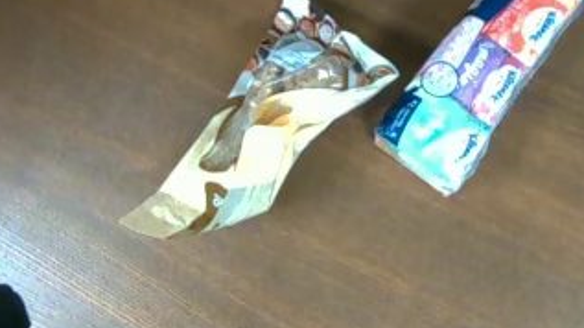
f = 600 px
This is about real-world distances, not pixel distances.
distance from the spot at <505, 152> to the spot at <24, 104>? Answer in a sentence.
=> As the crow flies, the spot at <505, 152> to the spot at <24, 104> is 0.387 m.
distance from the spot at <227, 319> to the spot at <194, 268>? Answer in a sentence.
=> As the crow flies, the spot at <227, 319> to the spot at <194, 268> is 0.046 m.
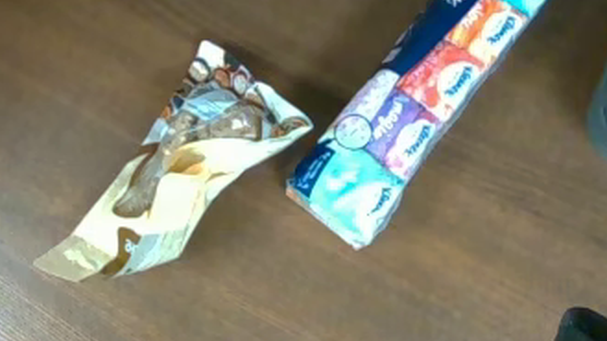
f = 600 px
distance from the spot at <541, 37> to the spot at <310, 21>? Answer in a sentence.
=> As the crow flies, the spot at <541, 37> to the spot at <310, 21> is 0.197 m.
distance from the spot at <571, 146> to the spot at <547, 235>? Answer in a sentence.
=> As the crow flies, the spot at <571, 146> to the spot at <547, 235> is 0.077 m.
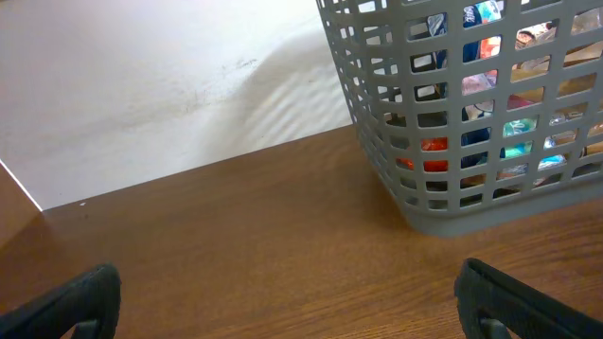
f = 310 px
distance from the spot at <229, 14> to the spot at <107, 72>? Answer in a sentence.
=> As the crow flies, the spot at <229, 14> to the spot at <107, 72> is 0.236 m.
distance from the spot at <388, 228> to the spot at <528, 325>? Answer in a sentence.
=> As the crow flies, the spot at <388, 228> to the spot at <528, 325> is 0.290 m.
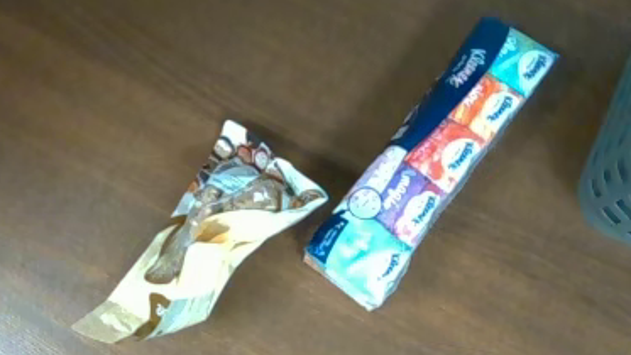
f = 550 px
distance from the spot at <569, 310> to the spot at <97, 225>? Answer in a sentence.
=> As the crow flies, the spot at <569, 310> to the spot at <97, 225> is 0.416 m.
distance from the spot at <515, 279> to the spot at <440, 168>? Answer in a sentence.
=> As the crow flies, the spot at <515, 279> to the spot at <440, 168> is 0.126 m.
